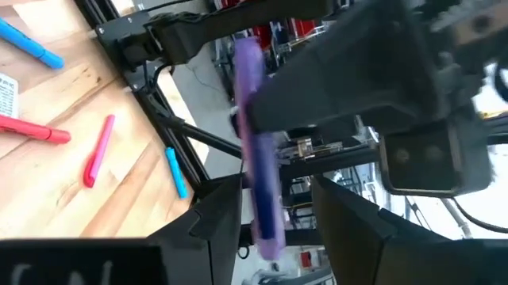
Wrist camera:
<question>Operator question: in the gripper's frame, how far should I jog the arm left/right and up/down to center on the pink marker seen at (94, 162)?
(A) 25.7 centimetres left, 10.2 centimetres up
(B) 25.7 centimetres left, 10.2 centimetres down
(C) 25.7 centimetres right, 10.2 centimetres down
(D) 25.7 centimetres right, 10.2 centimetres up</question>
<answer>(B)</answer>
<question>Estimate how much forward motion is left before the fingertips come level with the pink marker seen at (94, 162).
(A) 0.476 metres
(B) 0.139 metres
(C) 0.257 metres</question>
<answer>(C)</answer>
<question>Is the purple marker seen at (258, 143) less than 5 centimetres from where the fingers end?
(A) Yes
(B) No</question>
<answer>(A)</answer>
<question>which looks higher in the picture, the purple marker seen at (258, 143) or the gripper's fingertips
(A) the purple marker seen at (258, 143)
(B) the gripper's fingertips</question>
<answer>(A)</answer>
